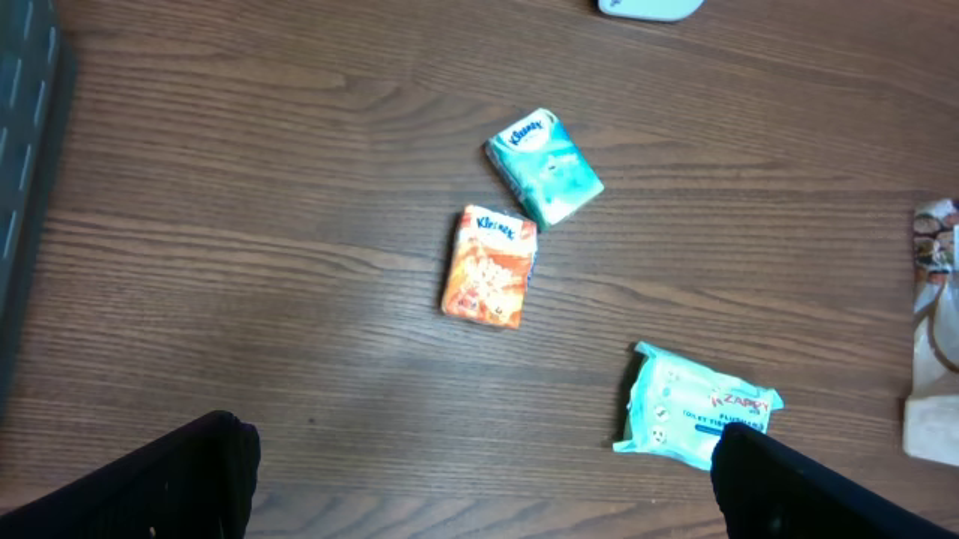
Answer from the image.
The camera sees the orange packet at (495, 249) at a depth of 31.9cm.
The orange packet at (495, 249) is approximately 5.2cm in width.
